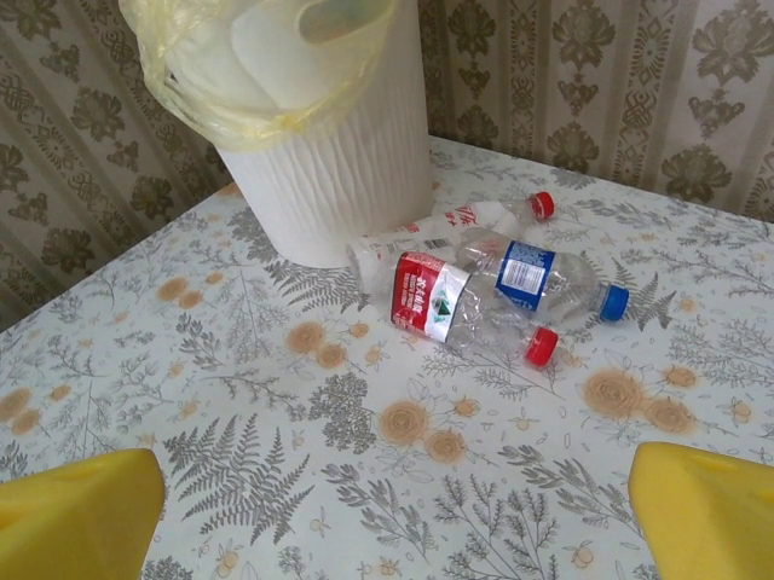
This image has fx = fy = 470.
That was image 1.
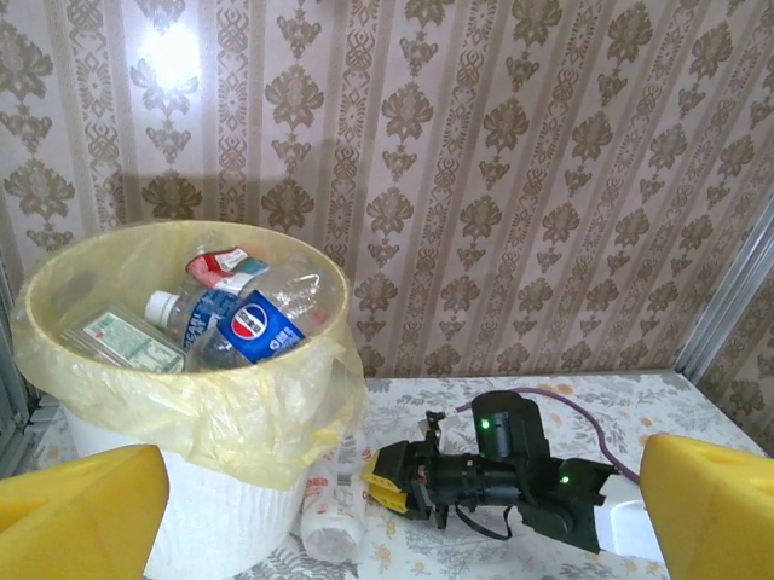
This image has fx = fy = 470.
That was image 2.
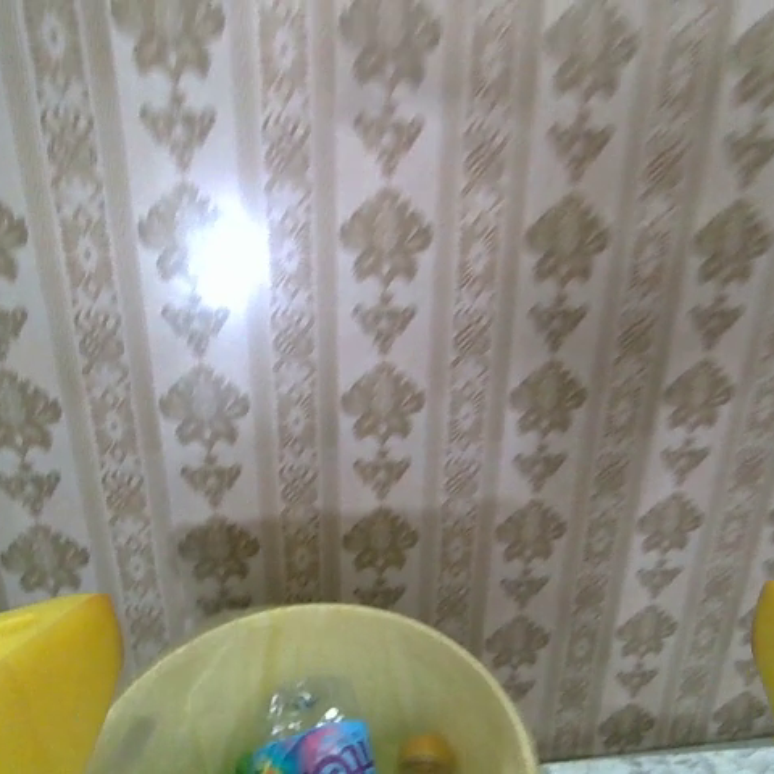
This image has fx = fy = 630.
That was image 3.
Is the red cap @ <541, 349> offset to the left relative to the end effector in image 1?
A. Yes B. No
B. No
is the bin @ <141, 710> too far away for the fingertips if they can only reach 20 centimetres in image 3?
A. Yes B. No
A. Yes
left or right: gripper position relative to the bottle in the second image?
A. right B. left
A. right
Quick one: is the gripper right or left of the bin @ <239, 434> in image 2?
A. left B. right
B. right
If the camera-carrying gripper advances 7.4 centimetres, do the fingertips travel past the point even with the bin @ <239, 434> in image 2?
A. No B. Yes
A. No
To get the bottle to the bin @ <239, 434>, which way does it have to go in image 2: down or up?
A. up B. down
B. down
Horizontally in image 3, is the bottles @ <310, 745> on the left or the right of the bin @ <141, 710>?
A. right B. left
A. right
